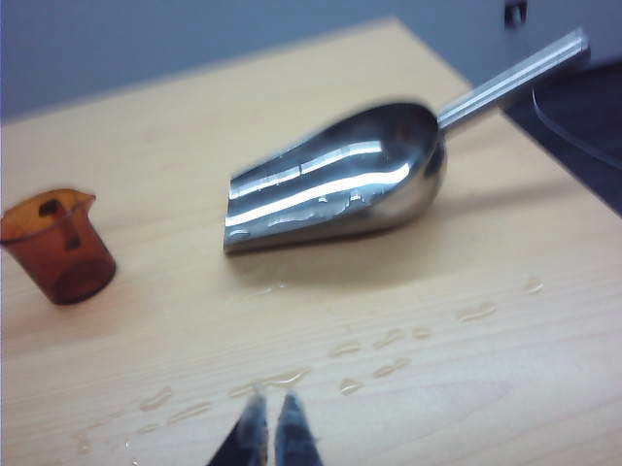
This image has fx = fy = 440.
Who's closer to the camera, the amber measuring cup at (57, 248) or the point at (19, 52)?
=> The amber measuring cup at (57, 248), I think.
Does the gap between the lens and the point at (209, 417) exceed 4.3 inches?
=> Yes.
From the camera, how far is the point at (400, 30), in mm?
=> About 619 millimetres.
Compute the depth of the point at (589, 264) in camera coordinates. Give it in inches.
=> That's 9.8 inches.
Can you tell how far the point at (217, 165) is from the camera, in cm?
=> The point at (217, 165) sits about 42.5 centimetres away.
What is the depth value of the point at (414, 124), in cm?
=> It's about 30.8 centimetres away.
